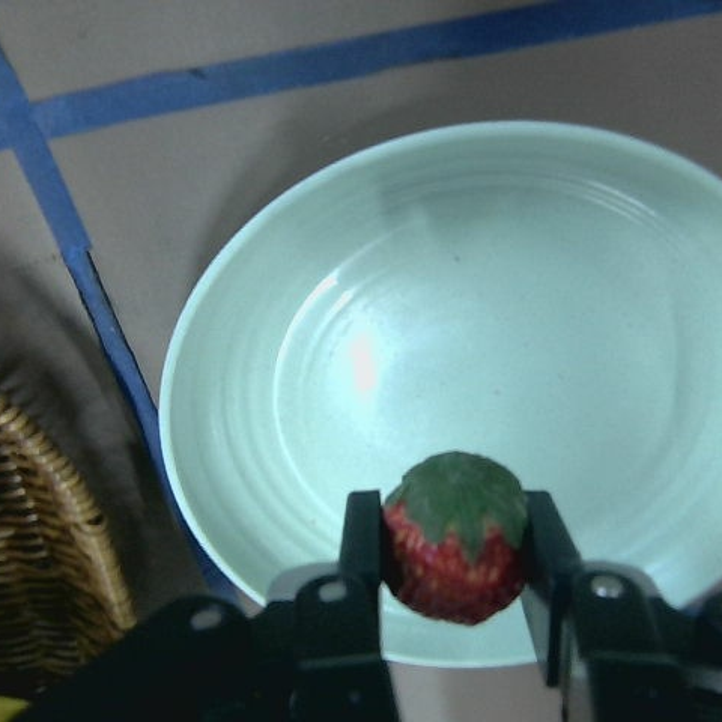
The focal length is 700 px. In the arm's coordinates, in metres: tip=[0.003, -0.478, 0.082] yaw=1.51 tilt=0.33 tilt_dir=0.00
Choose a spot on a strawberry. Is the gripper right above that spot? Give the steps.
Strawberry: at (455, 515)
Going straight down, the gripper lands at: (451, 529)
Gap right in the image ≈ 0.000 m
Gap up in the image ≈ 0.022 m
Image right, in the arm's axes = (cos(yaw), sin(yaw)) = (cos(1.51), sin(1.51)) = (0.061, 0.998)
Image up, in the arm's axes = (-sin(yaw), cos(yaw)) = (-0.998, 0.061)
Move = gap right · image right + gap up · image up = 0.000 · (0.061, 0.998) + 0.022 · (-0.998, 0.061) = (-0.022, 0.001) m
New position = tip + move = (0.003, -0.478) + (-0.022, 0.001) = (-0.019, -0.477) m
Distance to move = √((-0.022)² + 0.001²) = 0.022 m
Lined up (within 0.02 m)? 0.022 ≥ 0.02, so no
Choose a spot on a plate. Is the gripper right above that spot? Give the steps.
Plate: at (548, 300)
Going straight down, the gripper lands at: (451, 529)
Gap right in the image ≈ 0.033 m
Gap up in the image ≈ 0.024 m
Image right, in the arm's axes = (cos(yaw), sin(yaw)) = (cos(1.51), sin(1.51)) = (0.061, 0.998)
Image up, in the arm's axes = (-sin(yaw), cos(yaw)) = (-0.998, 0.061)
Move = gap right · image right + gap up · image up = 0.033 · (0.061, 0.998) + 0.024 · (-0.998, 0.061) = (-0.022, 0.034) m
New position = tip + move = (0.003, -0.478) + (-0.022, 0.034) = (-0.019, -0.444) m
Distance to move = √((-0.022)² + 0.034²) = 0.040 m
Lined up (within 0.02 m)? 0.040 ≥ 0.02, so no
